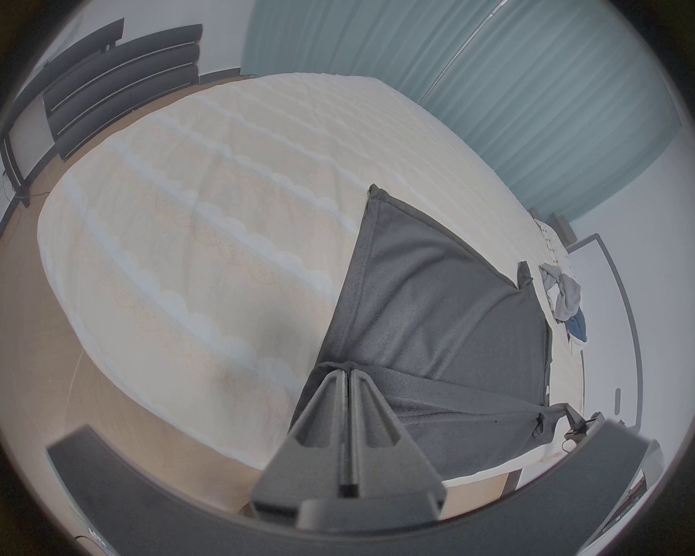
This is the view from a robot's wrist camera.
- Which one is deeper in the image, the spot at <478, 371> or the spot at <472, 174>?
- the spot at <472, 174>
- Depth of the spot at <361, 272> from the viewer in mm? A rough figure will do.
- 175 mm
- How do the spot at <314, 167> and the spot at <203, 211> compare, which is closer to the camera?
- the spot at <203, 211>
